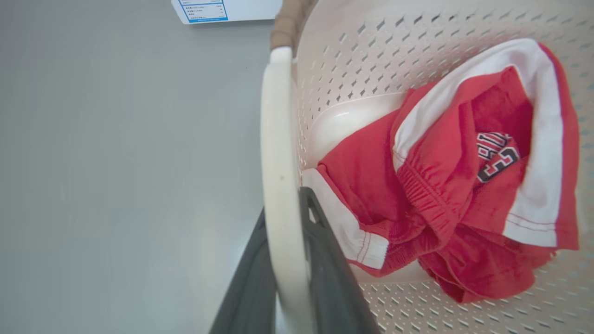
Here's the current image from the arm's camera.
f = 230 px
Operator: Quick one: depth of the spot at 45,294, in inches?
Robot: 9 inches
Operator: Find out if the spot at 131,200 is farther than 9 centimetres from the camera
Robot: yes
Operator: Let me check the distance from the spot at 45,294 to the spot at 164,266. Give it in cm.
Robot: 13 centimetres
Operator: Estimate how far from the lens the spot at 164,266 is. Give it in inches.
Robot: 9 inches
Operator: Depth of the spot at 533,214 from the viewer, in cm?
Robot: 15 centimetres
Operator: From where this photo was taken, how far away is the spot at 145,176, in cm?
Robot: 24 centimetres
